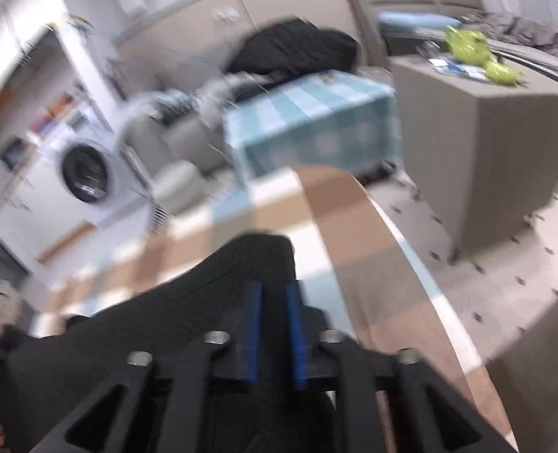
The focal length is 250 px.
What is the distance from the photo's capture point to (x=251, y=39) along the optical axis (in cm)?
128.2

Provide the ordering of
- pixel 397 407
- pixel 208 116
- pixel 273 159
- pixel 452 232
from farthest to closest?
pixel 208 116 > pixel 273 159 > pixel 452 232 > pixel 397 407

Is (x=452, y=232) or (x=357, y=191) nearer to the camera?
(x=357, y=191)

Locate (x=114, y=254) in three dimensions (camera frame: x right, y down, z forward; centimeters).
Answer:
(-29.7, 5.1, 38.5)

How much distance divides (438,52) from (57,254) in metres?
3.217

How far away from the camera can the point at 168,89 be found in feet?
5.691

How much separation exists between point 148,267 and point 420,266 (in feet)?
1.096

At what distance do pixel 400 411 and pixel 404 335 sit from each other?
0.400 feet

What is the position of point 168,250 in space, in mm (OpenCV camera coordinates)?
(-155, 34, 330)

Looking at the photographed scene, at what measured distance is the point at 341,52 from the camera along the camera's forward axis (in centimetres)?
111.2

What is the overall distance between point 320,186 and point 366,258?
126 mm

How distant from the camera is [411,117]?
22.89 inches

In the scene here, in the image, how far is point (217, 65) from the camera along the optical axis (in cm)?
176.7

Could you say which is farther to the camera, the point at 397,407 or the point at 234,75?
the point at 234,75

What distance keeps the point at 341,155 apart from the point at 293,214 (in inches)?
25.36

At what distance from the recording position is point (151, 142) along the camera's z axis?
1.282 metres

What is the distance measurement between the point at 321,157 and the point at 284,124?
0.175 m

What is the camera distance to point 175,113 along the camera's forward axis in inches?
52.94

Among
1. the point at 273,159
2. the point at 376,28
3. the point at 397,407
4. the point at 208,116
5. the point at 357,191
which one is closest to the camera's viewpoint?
the point at 397,407

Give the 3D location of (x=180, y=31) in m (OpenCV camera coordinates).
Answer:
(-0.815, -1.642, 1.521)

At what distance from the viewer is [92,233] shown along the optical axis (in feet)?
5.930

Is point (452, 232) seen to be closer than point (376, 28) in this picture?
Yes

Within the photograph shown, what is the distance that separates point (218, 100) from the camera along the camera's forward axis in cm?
118.7
